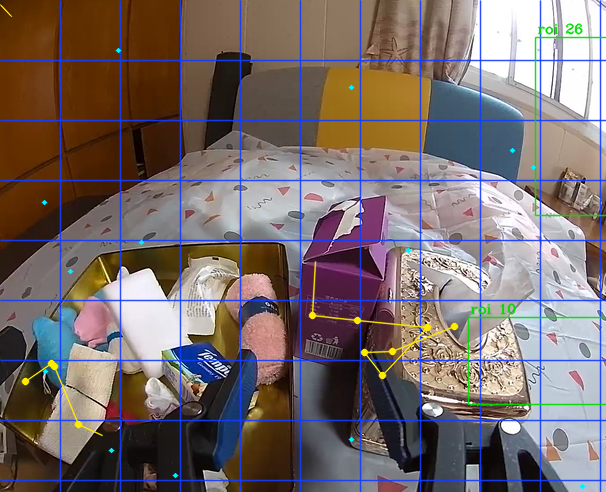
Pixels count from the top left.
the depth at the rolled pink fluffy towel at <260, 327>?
Approximately 22.8 centimeters.
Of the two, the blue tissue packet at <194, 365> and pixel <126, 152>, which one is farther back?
Pixel <126, 152> lies farther out.
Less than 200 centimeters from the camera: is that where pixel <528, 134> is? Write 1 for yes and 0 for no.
1
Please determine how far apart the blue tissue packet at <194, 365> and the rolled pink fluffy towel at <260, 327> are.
~6.6 centimeters
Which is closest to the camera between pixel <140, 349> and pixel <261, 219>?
It looks like pixel <140, 349> is nearer.
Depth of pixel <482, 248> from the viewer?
I'd say 42.6 centimeters.
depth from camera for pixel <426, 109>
Roughly 82.4 centimeters from the viewpoint.
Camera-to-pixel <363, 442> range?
It's 16.4 centimeters away.
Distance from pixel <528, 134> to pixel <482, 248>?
About 102.0 centimeters, straight-line.
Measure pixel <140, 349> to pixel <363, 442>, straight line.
Close to 20.0 centimeters.
